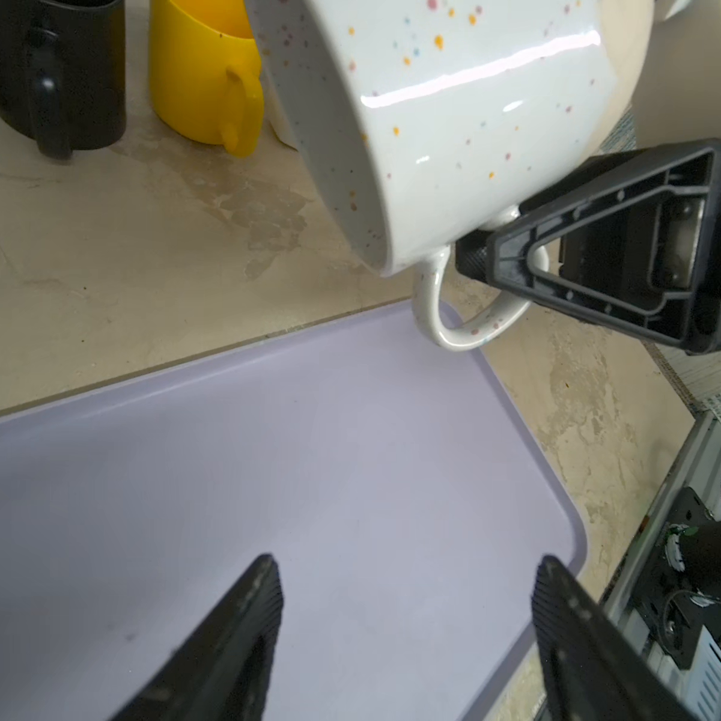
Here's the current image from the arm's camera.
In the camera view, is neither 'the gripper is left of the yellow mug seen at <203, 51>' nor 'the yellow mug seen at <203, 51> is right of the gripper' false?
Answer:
No.
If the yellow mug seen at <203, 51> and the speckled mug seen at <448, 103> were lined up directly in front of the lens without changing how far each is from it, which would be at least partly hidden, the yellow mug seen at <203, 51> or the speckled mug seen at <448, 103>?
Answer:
The yellow mug.
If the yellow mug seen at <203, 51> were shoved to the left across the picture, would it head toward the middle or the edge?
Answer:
The edge.
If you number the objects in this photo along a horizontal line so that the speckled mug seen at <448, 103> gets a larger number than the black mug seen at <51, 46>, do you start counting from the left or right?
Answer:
Left.
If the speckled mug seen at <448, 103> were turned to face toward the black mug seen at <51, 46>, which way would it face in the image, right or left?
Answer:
Left.
